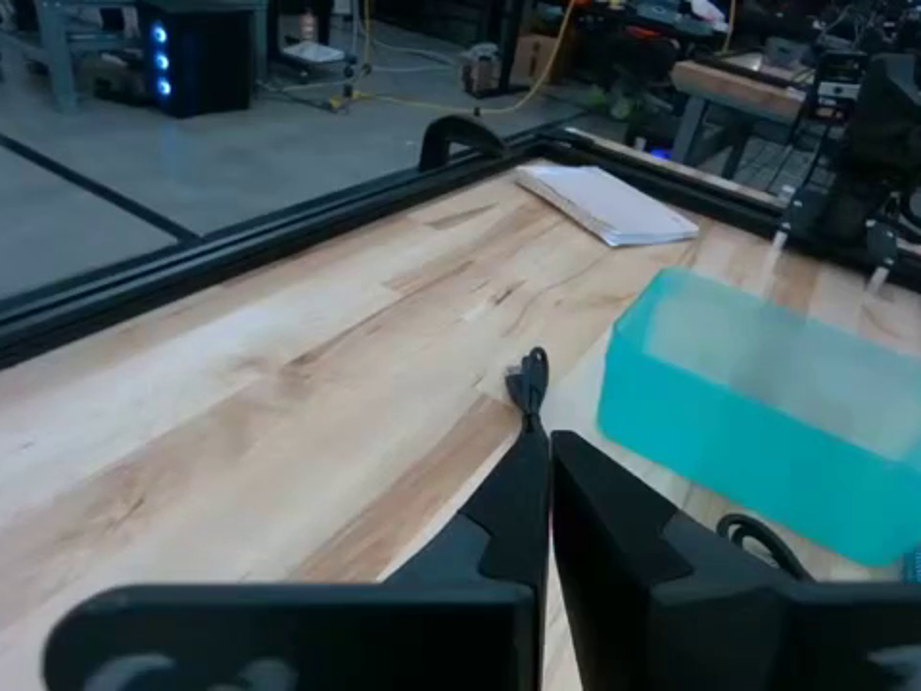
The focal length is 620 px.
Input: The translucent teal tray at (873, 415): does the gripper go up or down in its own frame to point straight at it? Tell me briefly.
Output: Move the gripper down.
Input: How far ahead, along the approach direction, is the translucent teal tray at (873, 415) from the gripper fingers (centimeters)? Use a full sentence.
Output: Along the tool axis, the translucent teal tray at (873, 415) sits beyond the tool tip by 25.9 centimeters.
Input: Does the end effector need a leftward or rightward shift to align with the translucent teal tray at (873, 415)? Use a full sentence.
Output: The translucent teal tray at (873, 415) is positioned to the gripper's right.
